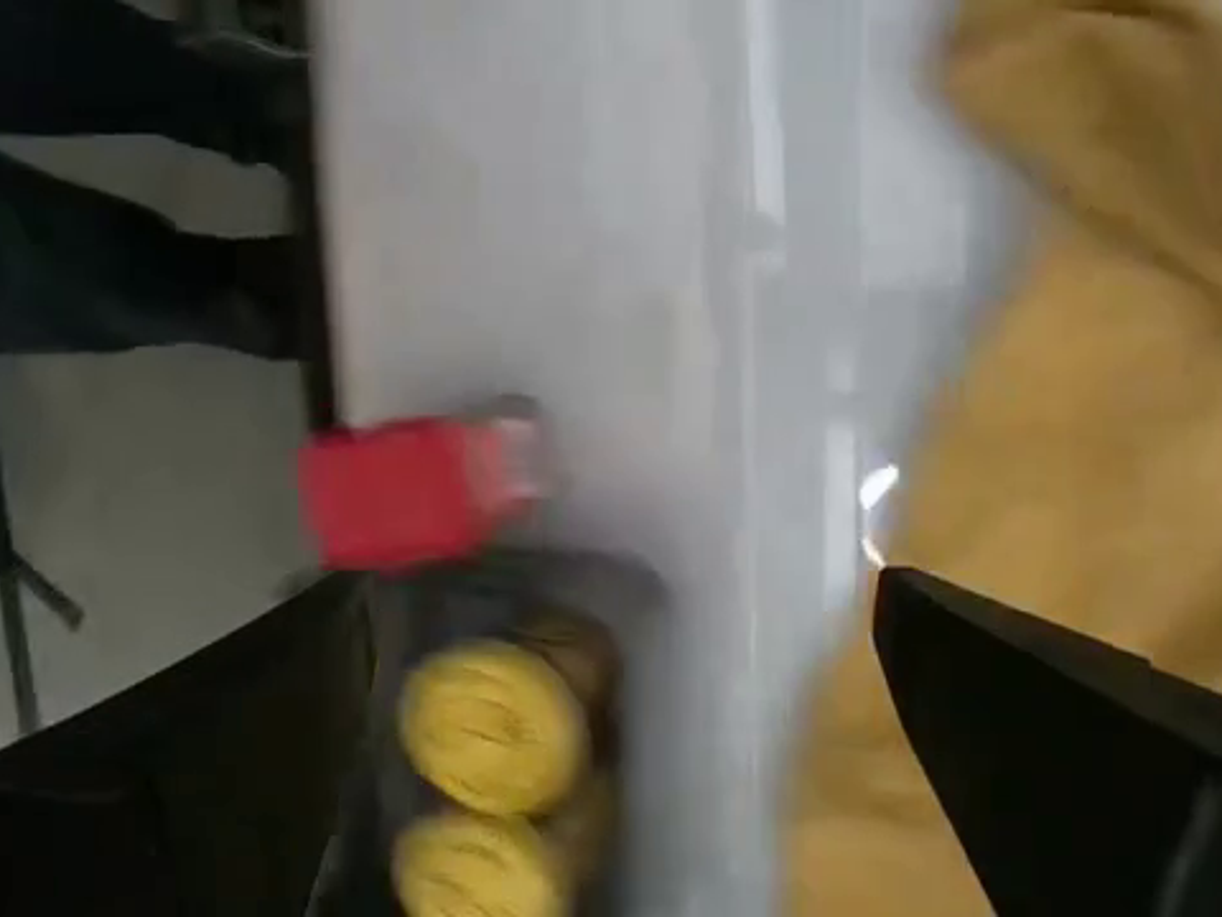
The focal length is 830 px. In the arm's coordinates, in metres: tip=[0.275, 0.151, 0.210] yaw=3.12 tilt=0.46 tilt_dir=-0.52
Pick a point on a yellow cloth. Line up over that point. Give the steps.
Yellow cloth: at (1134, 472)
Where the gripper would land: (818, 436)
Error right in the image ≈ 0.098 m
Error up in the image ≈ -0.006 m
Image right, in the arm's axes = (cos(yaw), sin(yaw)) = (cos(3.12), sin(3.12)) = (-1.000, 0.022)
Image up, in the arm's axes = (-sin(yaw), cos(yaw)) = (-0.022, -1.000)
Move = error right × image right + error up × image up = 0.098 × (-1.000, 0.022) + (-0.006) × (-0.022, -1.000) = (-0.098, 0.008) m
Goal = tip + move = (0.275, 0.151) + (-0.098, 0.008) = (0.177, 0.159) m
Distance to move = √((-0.098)² + 0.008²) = 0.098 m
Already lined up (within 0.02 m)? 0.098 ≥ 0.02, so no
